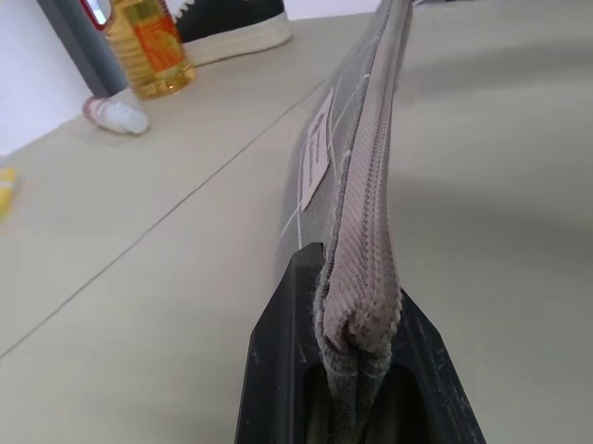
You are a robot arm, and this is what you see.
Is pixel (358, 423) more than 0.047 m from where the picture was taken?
Yes.
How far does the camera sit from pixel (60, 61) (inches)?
About 31.0 in.
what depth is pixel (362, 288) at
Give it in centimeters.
About 6.1 cm.
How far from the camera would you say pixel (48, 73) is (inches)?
About 30.3 in.
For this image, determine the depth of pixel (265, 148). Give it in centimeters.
About 32.9 cm.
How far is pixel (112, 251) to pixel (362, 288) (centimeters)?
About 25.2 cm.
